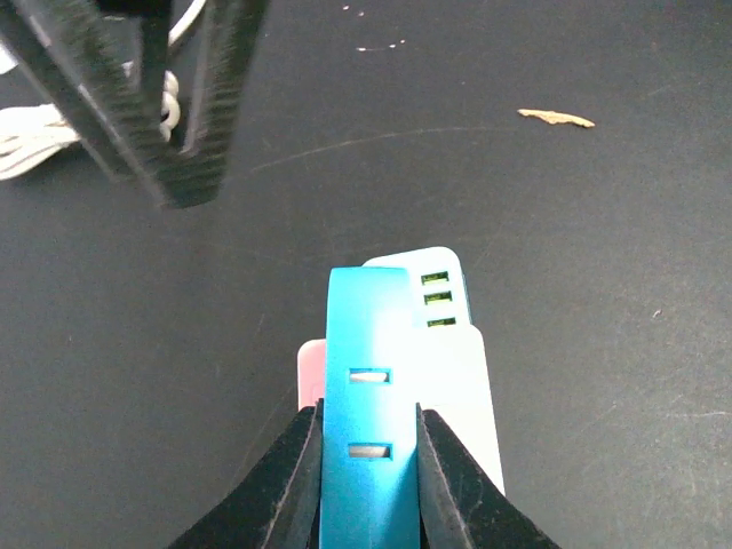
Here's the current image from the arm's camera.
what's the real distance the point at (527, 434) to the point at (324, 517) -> That's roughly 6.2 in.
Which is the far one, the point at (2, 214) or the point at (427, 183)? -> I think the point at (2, 214).
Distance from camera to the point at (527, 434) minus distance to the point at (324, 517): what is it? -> Around 5.1 in deeper.
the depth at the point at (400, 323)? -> 3.4 in.
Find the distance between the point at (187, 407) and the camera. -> It's 9.8 in away.
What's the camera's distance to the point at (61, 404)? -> Close to 10.6 in.
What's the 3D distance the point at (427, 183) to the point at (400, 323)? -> 7.1 in
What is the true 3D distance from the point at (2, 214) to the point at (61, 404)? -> Roughly 6.4 in.
